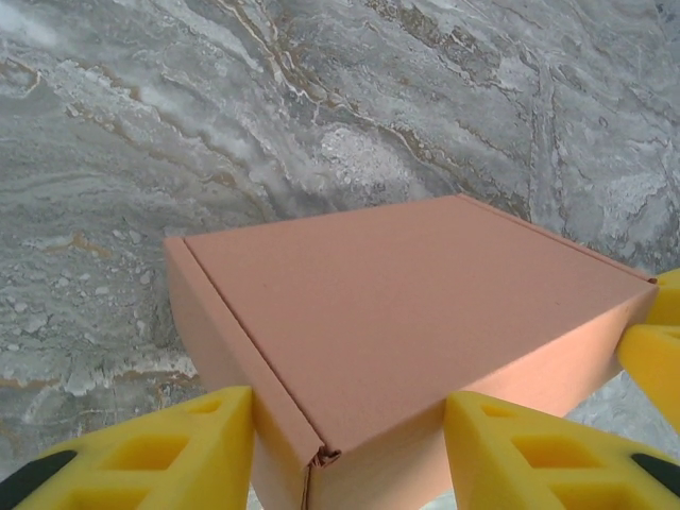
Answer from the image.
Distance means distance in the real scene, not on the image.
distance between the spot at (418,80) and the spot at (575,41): 23.3 cm
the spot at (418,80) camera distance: 27.0 cm
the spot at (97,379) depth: 14.8 cm
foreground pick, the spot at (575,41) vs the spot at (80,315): The spot at (80,315)
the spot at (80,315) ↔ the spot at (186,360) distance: 4.1 cm
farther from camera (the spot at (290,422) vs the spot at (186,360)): The spot at (186,360)
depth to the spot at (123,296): 15.8 cm
